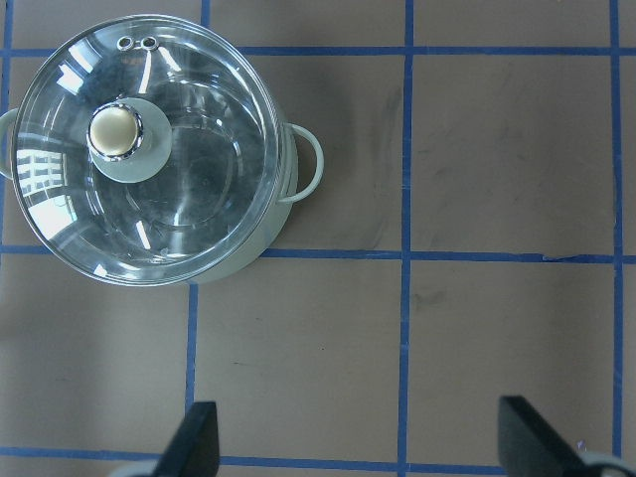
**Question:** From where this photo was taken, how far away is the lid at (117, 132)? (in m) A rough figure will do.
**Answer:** about 0.35 m

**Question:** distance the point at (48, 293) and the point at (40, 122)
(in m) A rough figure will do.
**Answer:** about 0.22 m

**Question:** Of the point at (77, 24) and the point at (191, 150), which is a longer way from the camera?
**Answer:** the point at (77, 24)

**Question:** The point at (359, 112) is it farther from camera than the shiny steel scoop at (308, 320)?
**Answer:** No shiny steel scoop in view, so I can't say.

